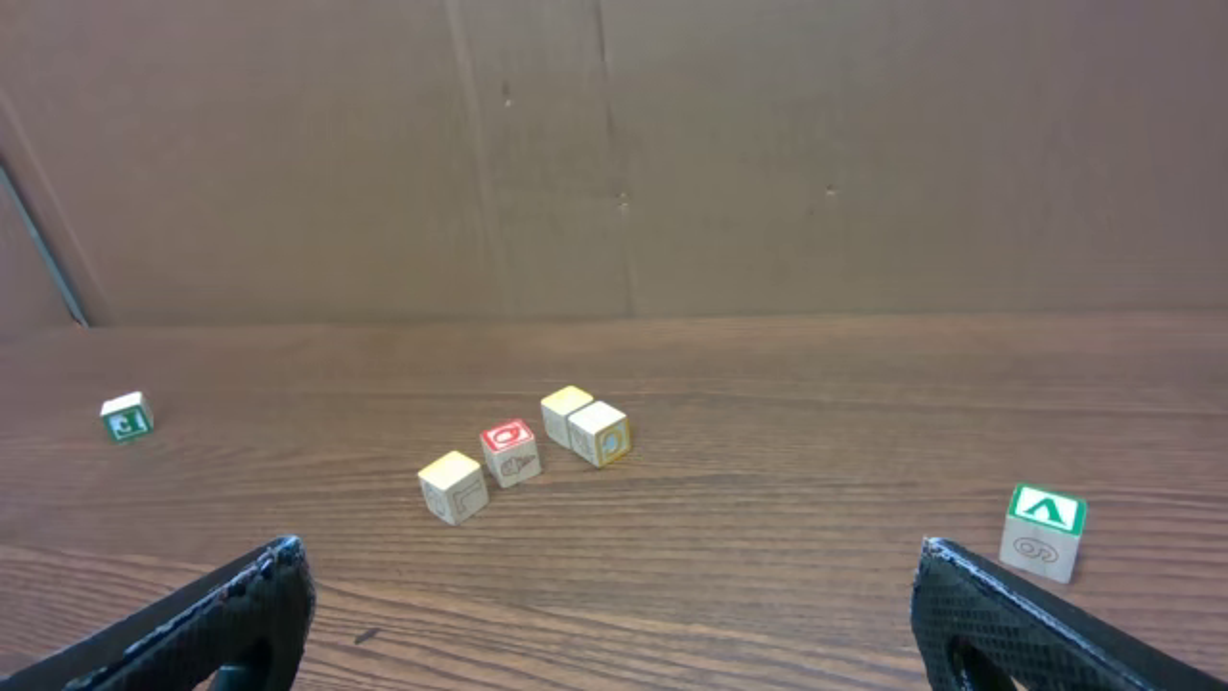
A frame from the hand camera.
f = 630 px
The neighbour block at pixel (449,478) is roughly 3.8 centimeters across.
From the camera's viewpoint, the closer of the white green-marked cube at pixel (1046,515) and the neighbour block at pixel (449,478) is the white green-marked cube.
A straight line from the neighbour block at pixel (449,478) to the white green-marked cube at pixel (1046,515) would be 31.6 centimeters long.
